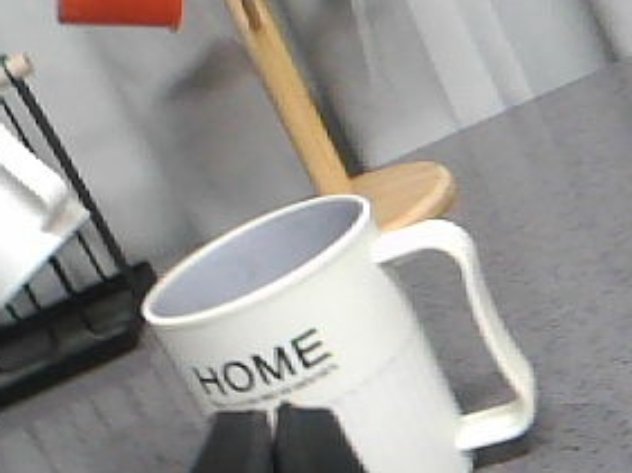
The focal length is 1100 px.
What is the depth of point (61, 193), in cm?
61.6
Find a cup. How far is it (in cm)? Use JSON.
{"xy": [330, 350], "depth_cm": 33.3}
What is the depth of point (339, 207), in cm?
38.4
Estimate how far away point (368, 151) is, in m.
0.79
